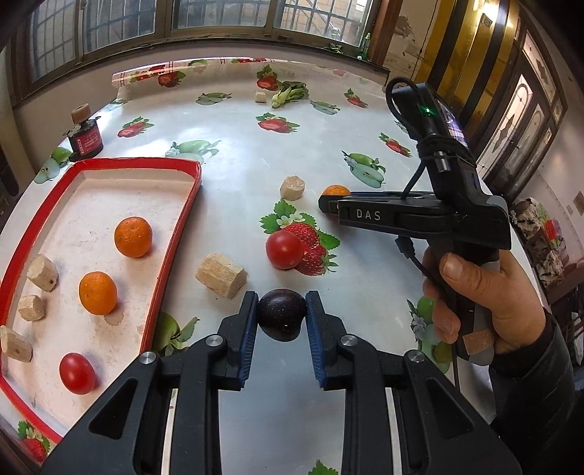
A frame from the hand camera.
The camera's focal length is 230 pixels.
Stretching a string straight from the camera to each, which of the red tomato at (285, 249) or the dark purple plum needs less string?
the dark purple plum
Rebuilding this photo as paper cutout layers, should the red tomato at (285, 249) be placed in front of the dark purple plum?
no
